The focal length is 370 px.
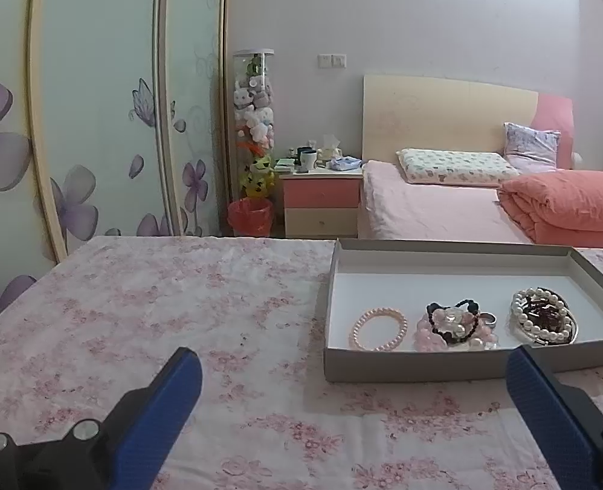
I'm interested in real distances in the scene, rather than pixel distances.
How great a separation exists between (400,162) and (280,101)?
33.57 inches

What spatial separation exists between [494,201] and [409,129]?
79.6 centimetres

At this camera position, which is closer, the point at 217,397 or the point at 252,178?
the point at 217,397

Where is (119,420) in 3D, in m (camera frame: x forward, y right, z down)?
(0.068, -0.041, 0.037)

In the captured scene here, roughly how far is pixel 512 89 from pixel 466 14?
0.58 m

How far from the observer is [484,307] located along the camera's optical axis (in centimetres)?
35.4

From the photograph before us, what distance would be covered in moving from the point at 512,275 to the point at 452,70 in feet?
6.92

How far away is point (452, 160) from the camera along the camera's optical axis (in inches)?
75.84

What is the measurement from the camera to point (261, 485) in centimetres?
19.6

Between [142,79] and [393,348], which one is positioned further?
[142,79]

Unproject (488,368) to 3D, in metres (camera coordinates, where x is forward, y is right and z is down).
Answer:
(0.254, 0.145, 0.098)

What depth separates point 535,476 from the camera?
0.17 m

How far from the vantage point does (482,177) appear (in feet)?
5.83

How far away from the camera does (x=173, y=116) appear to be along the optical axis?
157.4 cm

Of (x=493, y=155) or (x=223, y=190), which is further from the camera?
(x=223, y=190)

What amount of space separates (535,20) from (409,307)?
2.56 metres

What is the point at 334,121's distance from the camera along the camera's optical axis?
2260 mm

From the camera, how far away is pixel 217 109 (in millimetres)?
2156

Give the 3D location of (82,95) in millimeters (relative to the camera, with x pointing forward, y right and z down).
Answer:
(946, -701, -458)

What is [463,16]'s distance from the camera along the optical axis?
1.88 meters

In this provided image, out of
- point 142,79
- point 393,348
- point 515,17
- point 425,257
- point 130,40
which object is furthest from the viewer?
point 515,17

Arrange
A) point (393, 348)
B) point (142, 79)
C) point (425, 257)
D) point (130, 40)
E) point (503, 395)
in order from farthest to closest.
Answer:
point (142, 79), point (130, 40), point (425, 257), point (393, 348), point (503, 395)

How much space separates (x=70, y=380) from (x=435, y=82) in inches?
91.89
